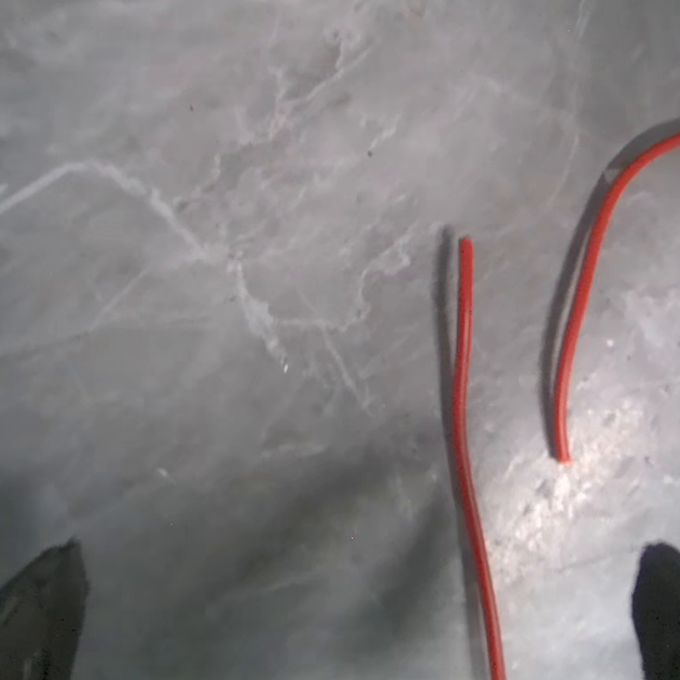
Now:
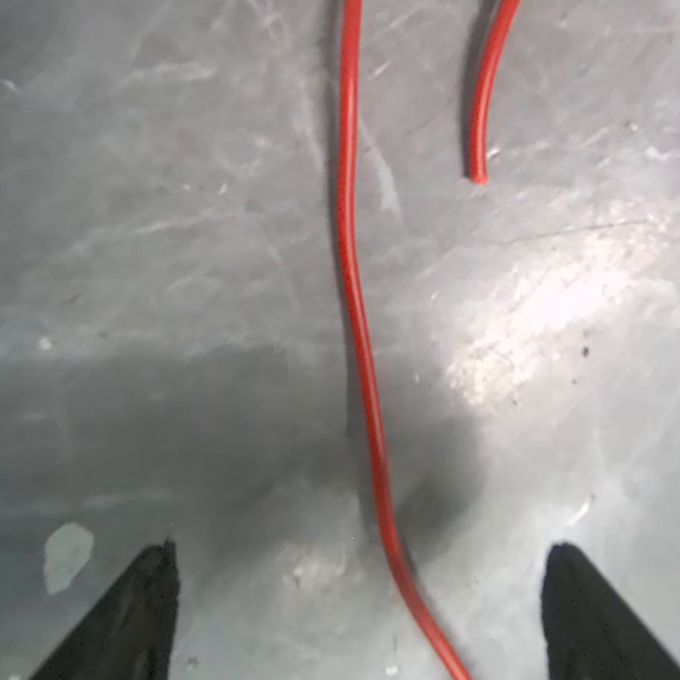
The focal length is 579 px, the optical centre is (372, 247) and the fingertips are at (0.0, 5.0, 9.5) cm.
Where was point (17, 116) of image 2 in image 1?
[167, 499]
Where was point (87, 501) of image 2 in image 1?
out of view
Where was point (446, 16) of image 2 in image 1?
[499, 387]
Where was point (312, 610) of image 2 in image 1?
out of view
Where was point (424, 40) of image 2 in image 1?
[483, 407]
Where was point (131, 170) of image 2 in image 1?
[257, 536]
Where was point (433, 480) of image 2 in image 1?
out of view
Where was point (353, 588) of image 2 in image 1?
out of view
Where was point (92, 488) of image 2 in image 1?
out of view
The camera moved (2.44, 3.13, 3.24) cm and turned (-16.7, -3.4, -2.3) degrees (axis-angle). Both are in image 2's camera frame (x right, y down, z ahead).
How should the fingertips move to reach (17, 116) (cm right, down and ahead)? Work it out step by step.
Match in image 1: (167, 499)
Lens distortion: small
With the camera's turn undone = (167, 499) rotated by (16.7, 3.4, 2.3) degrees = (213, 307)
Parallax in x = 213 - 17 = 196 px
Pixels from centre = 213 - 372 = -159 px
Depth = (focal length × move right - pixels from centre × move ahead) / parallax = (579 × 2.44 - (-159) × 3.24) / 196 = (1412.76 - (-515.16)) / 196 = 1927.92 / 196 = 9.8 cm
Right of the camera = (x - centre x) × depth / focal length = (17 - 372) × 9.8 / 579 = -6.0 cm
Down from the camera = (y - centre y) × depth / focal length = (116 - 247) × 9.8 / 579 = -2.2 cm
From the fingertips = (right, down, depth) - fingertips = (-6.0, -2.2, 9.8) - (0.0, 5.0, 9.5) = (-6.0, -7.2, 0.3) cm
Between the fingers? no
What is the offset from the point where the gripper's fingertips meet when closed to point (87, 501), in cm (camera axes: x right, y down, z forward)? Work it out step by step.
Match in image 1: out of view, so can't triangulate
Estimated depth ≈ 10.6 cm
Right of the camera ≈ -5.2 cm
Down from the camera ≈ 4.4 cm
From the fingertips = (right, down, depth) - fingertips = (-5.2, 4.4, 10.6) - (0.0, 5.0, 9.5) = (-5.2, -0.6, 1.1) cm
Between the fingers? no
